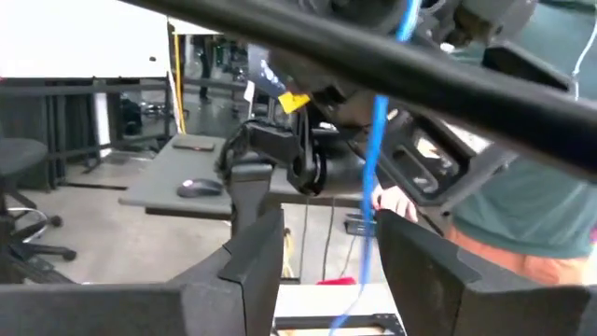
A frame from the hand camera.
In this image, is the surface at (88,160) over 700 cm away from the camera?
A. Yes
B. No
B. No
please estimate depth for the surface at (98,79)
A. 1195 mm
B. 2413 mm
B. 2413 mm
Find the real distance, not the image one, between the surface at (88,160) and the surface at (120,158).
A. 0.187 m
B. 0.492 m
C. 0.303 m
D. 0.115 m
C. 0.303 m
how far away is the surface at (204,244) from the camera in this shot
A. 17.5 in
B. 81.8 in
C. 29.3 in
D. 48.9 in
B. 81.8 in
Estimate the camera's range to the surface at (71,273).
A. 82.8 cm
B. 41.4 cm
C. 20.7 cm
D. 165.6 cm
D. 165.6 cm
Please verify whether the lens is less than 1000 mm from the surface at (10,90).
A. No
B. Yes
A. No
